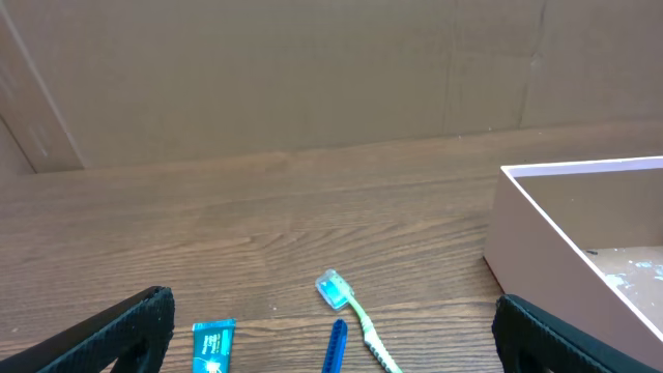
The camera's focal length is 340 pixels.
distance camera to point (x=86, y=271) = 0.370 m.
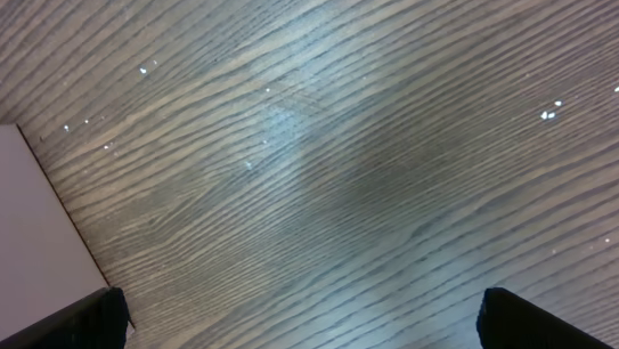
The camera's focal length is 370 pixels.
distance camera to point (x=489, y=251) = 0.257 m.
